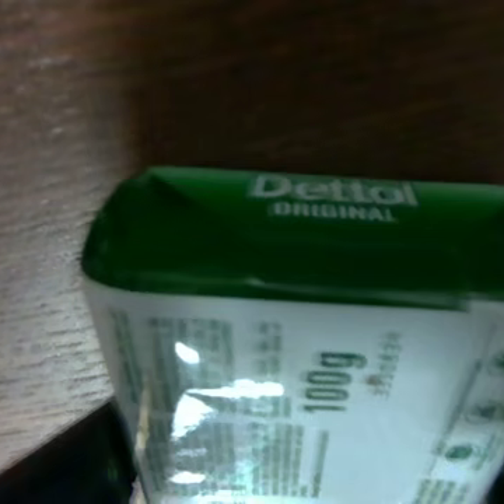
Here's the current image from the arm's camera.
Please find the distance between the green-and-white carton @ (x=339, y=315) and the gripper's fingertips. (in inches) Close to 2.1 in.
